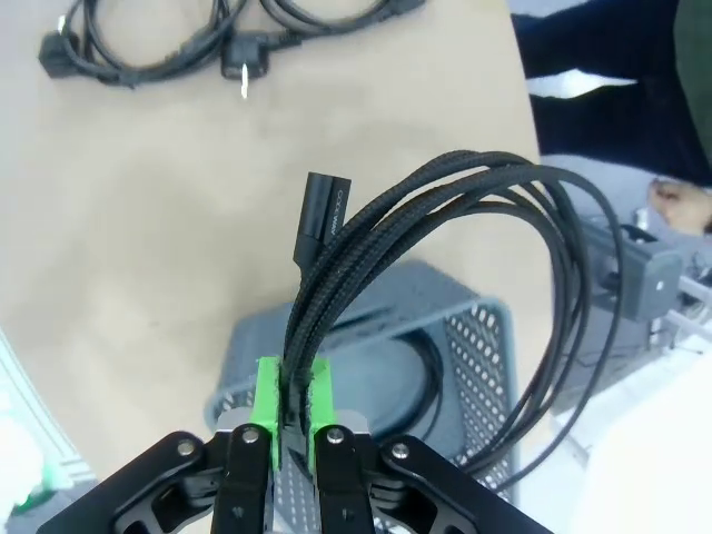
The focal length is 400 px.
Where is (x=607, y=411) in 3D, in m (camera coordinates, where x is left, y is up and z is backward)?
(-1.211, -0.642, -1.615)

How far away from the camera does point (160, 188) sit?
31.0 centimetres

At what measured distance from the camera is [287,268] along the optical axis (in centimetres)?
35.8

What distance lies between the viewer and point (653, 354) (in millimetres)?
1753

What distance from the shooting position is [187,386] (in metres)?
0.375

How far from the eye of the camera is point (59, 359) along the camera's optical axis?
33.5 centimetres

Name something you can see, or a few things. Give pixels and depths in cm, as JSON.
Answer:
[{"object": "basket", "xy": [490, 346], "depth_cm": 31.3}]

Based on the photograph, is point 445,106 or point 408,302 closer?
point 408,302

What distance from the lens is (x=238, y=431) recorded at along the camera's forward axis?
0.318 ft

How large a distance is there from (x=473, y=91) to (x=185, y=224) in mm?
284

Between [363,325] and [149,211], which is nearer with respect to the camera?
[363,325]

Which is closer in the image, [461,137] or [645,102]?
[461,137]

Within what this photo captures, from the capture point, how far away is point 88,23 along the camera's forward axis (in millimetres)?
235

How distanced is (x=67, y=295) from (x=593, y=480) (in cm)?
88.4

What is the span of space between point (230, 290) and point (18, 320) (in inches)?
9.49

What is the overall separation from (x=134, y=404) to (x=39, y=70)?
0.344m

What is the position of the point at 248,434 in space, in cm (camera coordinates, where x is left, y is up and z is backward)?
(2.7, -4.0, -9.6)

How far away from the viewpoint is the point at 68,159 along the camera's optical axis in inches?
11.02
